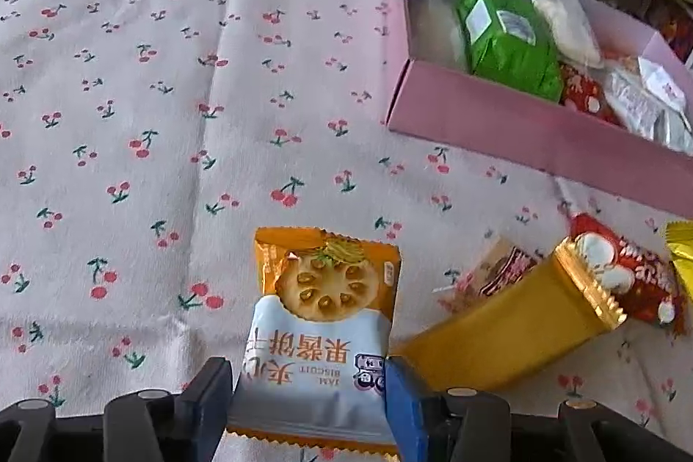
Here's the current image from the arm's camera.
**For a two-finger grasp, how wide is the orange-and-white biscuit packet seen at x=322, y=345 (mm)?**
40

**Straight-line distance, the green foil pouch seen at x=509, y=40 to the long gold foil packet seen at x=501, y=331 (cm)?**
19.2

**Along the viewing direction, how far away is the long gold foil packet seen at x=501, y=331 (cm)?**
19.4

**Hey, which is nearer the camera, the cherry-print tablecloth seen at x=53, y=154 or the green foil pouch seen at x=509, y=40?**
cherry-print tablecloth

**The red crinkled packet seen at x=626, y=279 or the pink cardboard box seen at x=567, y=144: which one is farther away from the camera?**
pink cardboard box

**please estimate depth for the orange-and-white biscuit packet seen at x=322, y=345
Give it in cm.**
15.3

